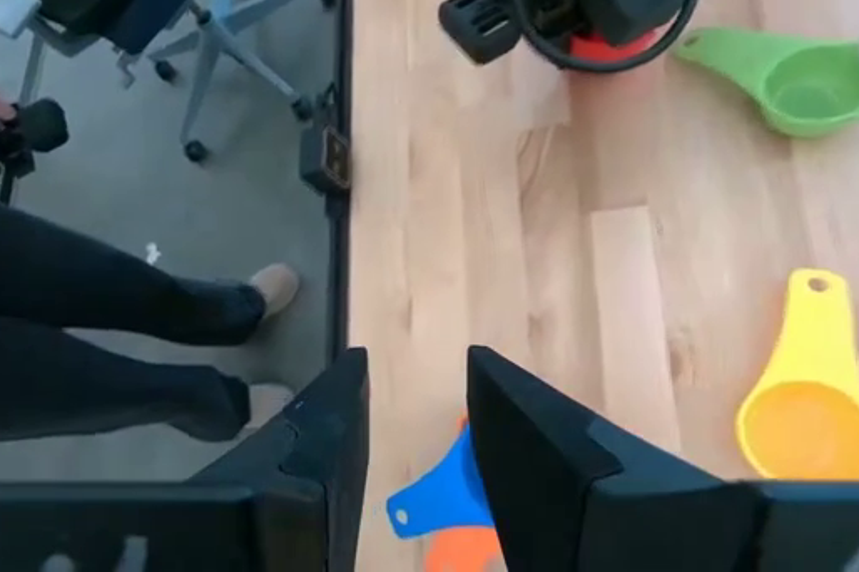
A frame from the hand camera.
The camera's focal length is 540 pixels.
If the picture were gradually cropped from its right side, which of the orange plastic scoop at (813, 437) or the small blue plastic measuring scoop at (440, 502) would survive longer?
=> The small blue plastic measuring scoop
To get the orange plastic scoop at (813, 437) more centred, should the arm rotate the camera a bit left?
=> No
